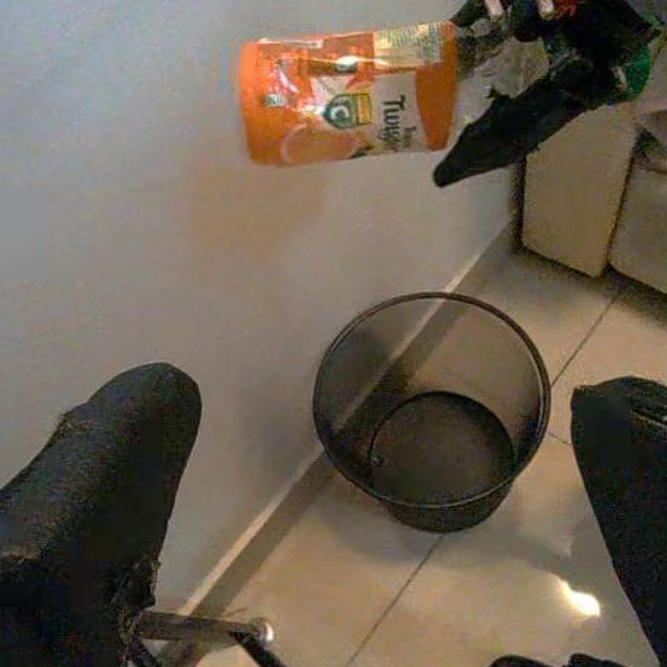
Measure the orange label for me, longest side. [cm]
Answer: 9.6 centimetres
